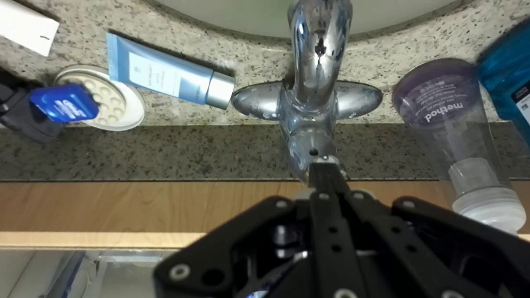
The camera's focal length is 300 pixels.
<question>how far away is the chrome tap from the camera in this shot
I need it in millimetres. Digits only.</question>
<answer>232</answer>
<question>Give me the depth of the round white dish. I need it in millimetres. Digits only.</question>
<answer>341</answer>
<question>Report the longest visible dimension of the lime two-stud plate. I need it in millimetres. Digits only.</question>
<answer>Can't see any lime two-stud plate.</answer>
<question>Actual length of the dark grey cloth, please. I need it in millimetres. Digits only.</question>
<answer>No dark grey cloth in view.</answer>
